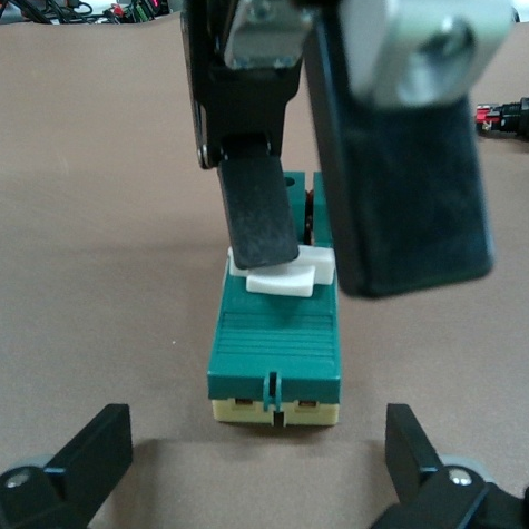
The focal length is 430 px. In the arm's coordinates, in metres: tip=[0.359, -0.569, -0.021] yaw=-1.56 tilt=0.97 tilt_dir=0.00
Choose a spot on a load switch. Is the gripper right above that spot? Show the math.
Load switch: at (276, 340)
Spot straight below the gripper: (259, 429)
Gap right in the image ≈ 0.007 m
Gap up in the image ≈ 0.009 m
Image right, in the arm's axes = (cos(yaw), sin(yaw)) = (cos(-1.56), sin(-1.56)) = (0.011, -1.000)
Image up, in the arm's axes = (-sin(yaw), cos(yaw)) = (1.000, 0.011)
Move = gap right × image right + gap up × image up = 0.007 × (0.011, -1.000) + 0.009 × (1.000, 0.011) = (0.009, -0.007) m
Goal = tip + move = (0.359, -0.569) + (0.009, -0.007) = (0.368, -0.576) m
Length of the move = √(0.009² + (-0.007)²) = 0.011 m
Lined up (within 0.02 m)? 0.011 < 0.02, so yes
